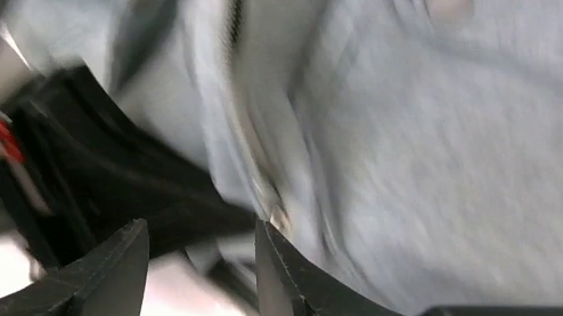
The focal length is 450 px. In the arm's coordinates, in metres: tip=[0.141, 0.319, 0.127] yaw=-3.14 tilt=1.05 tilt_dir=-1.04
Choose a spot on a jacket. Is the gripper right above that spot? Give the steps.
Jacket: at (390, 108)
Going straight down, the gripper lands at: (331, 209)
Error right in the picture ≈ 0.025 m
Error up in the picture ≈ 0.048 m
Picture right, in the arm's axes = (cos(yaw), sin(yaw)) = (cos(-3.14), sin(-3.14)) = (-1.000, -0.002)
Picture up, in the arm's axes = (-sin(yaw), cos(yaw)) = (0.002, -1.000)
Move = error right × picture right + error up × picture up = 0.025 × (-1.000, -0.002) + 0.048 × (0.002, -1.000) = (-0.025, -0.048) m
Goal = tip + move = (0.141, 0.319) + (-0.025, -0.048) = (0.116, 0.271) m
Length of the move = √((-0.025)² + (-0.048)²) = 0.054 m
Lined up (within 0.02 m)? 0.054 ≥ 0.02, so no
